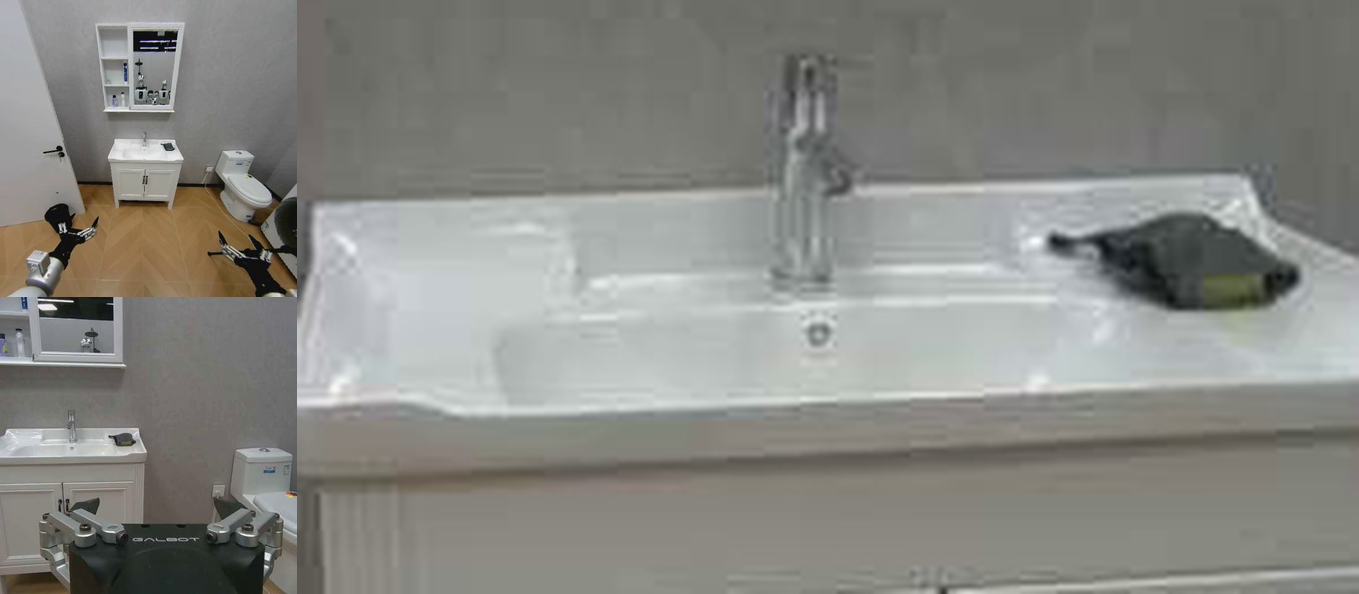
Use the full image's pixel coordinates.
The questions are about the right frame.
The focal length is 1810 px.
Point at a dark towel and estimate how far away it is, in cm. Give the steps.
Position in the image: (1177, 257)
Opposite edges: (1091, 262), (1291, 262)
Apparent size = 1291 − 1091 = 200 px
Real size ≈ 15.8 cm
Distance = focal length × real size / apparent size = 1810 × 15.8 / 200 = 143.0 cm
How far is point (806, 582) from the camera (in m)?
1.117
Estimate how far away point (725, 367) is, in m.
1.422
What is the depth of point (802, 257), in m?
1.467
